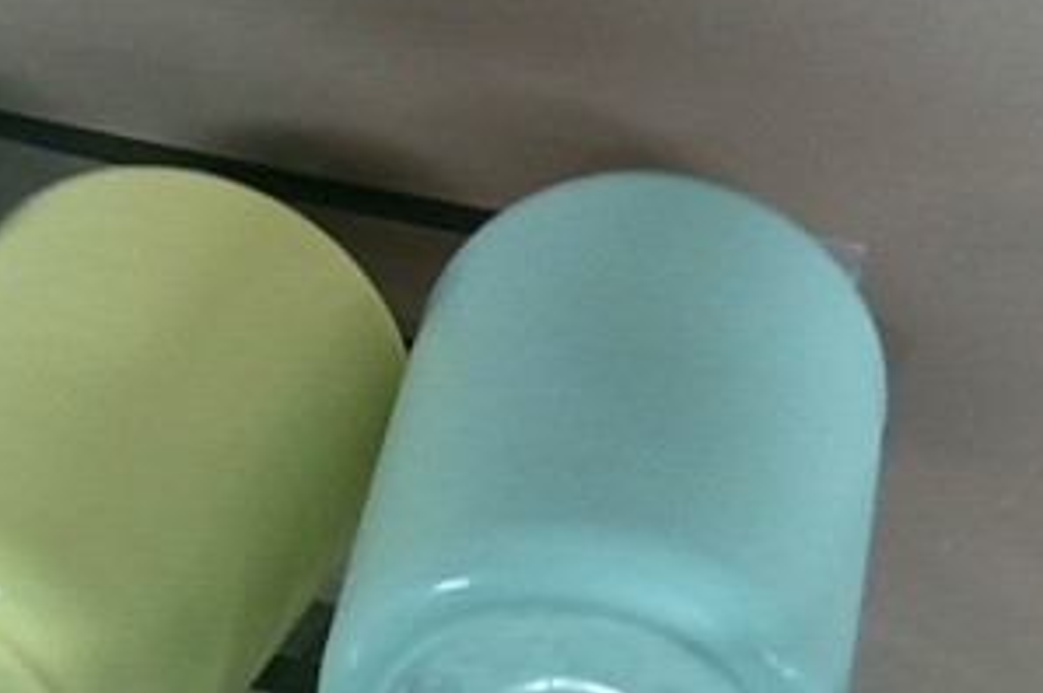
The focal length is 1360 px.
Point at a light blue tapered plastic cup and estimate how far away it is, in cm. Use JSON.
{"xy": [603, 586], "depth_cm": 14.1}
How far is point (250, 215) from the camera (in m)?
0.20
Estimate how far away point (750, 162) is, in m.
0.29
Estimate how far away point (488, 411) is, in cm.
16.3
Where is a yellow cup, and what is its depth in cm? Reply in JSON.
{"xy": [12, 575], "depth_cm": 14.1}
